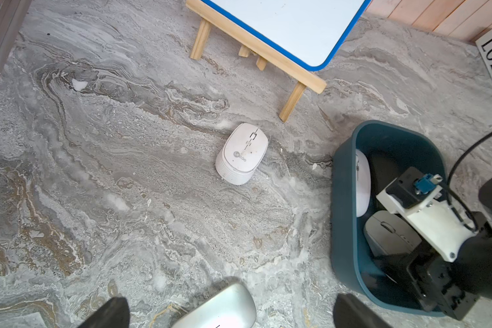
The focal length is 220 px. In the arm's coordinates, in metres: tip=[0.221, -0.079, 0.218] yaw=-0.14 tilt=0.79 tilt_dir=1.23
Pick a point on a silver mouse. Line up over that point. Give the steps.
Silver mouse: pixel (211, 323)
Spot straight below the gripper: (202, 266)
Error right in the picture ~ 0.012 m
Error up in the picture ~ -0.059 m
Picture right, in the arm's axes = (cos(yaw), sin(yaw)) = (cos(-0.14), sin(-0.14)) = (0.990, -0.140)
Picture up, in the arm's axes = (-sin(yaw), cos(yaw)) = (0.140, 0.990)
Move = error right * picture right + error up * picture up = 0.012 * (0.990, -0.140) + (-0.059) * (0.140, 0.990) = (0.004, -0.060) m
Target = tip + move = (0.221, -0.079) + (0.004, -0.060) = (0.225, -0.139) m
Length of the move = sqrt(0.004**2 + (-0.060)**2) = 0.060 m
Lined up to begin with (within 0.02 m)? 0.060 >= 0.02, so no
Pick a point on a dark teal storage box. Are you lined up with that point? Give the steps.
Dark teal storage box: pixel (343, 215)
Spot straight below the gripper: (202, 266)
Error right in the picture ~ 0.189 m
Error up in the picture ~ 0.061 m
Picture right, in the arm's axes = (cos(yaw), sin(yaw)) = (cos(-0.14), sin(-0.14)) = (0.990, -0.140)
Picture up, in the arm's axes = (-sin(yaw), cos(yaw)) = (0.140, 0.990)
Move = error right * picture right + error up * picture up = 0.189 * (0.990, -0.140) + 0.061 * (0.140, 0.990) = (0.196, 0.034) m
Target = tip + move = (0.221, -0.079) + (0.196, 0.034) = (0.417, -0.045) m
Length of the move = sqrt(0.196**2 + 0.034**2) = 0.199 m
Lined up (within 0.02 m)? 0.199 >= 0.02, so no
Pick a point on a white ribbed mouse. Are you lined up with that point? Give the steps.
White ribbed mouse: pixel (242, 153)
Spot straight below the gripper: (202, 266)
Error right in the picture ~ 0.049 m
Error up in the picture ~ 0.140 m
Picture right, in the arm's axes = (cos(yaw), sin(yaw)) = (cos(-0.14), sin(-0.14)) = (0.990, -0.140)
Picture up, in the arm's axes = (-sin(yaw), cos(yaw)) = (0.140, 0.990)
Move = error right * picture right + error up * picture up = 0.049 * (0.990, -0.140) + 0.140 * (0.140, 0.990) = (0.068, 0.132) m
Target = tip + move = (0.221, -0.079) + (0.068, 0.132) = (0.289, 0.053) m
Length of the move = sqrt(0.068**2 + 0.132**2) = 0.148 m
Lined up (within 0.02 m)? 0.148 >= 0.02, so no
